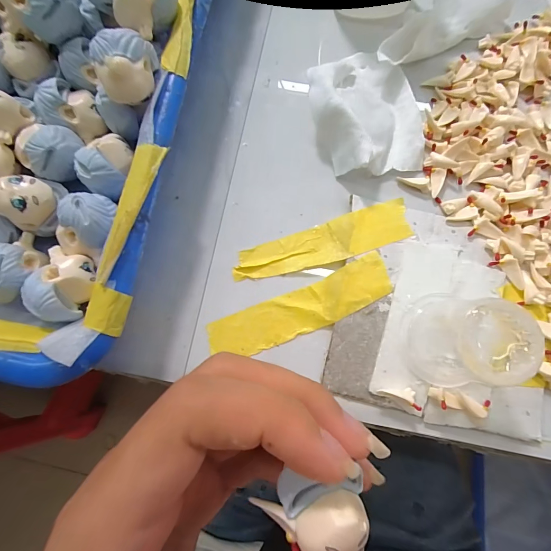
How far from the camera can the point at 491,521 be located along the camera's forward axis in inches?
29.29

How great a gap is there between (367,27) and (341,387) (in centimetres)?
18.9

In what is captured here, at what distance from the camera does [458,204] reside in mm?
146

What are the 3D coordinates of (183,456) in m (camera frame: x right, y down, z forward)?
(-0.020, 0.040, 0.069)

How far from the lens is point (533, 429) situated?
0.129 meters

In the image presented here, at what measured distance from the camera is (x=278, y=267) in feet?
0.475

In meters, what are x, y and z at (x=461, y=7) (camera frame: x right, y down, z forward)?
(0.096, -0.138, 0.161)

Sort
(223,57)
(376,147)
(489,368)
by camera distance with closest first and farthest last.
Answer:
(489,368), (376,147), (223,57)

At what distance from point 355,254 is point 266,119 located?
84 millimetres

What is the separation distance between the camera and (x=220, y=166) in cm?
15.5

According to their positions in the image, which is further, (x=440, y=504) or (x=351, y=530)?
(x=440, y=504)

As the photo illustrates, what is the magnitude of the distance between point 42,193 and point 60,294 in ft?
0.142

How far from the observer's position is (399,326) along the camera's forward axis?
13.4 cm

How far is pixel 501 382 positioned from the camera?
3.78 inches

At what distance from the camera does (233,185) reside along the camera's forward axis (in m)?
0.154

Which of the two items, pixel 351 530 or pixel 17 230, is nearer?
pixel 351 530

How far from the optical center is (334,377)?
0.133 metres

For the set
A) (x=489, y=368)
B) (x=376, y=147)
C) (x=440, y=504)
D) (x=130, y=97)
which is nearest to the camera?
(x=489, y=368)

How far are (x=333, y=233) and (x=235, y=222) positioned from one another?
4.7cm

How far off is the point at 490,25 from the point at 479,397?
19.1 cm

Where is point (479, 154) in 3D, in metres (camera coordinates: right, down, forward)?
(0.100, -0.059, 0.152)

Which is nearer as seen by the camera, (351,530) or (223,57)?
(351,530)

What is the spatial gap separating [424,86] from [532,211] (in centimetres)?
8.3
